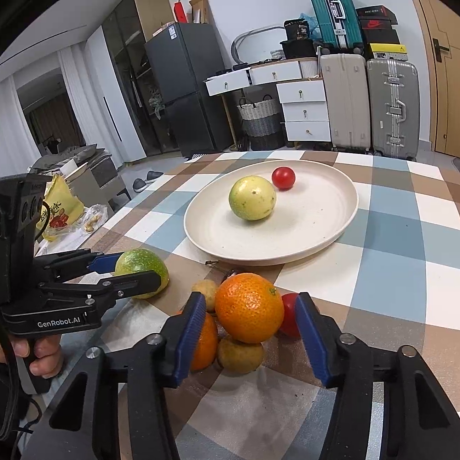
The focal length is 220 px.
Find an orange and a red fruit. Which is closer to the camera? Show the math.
Orange: pixel (249, 307), depth ~ 12.7 cm
Red fruit: pixel (283, 176), depth ~ 31.1 cm
Depths: 12.7 < 31.1
Answer: orange
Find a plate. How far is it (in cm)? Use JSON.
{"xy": [310, 214], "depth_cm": 27.4}
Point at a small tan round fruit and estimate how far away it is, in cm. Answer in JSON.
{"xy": [237, 356], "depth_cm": 13.7}
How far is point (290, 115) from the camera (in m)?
1.616
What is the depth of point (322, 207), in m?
0.278
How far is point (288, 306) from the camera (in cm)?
15.1
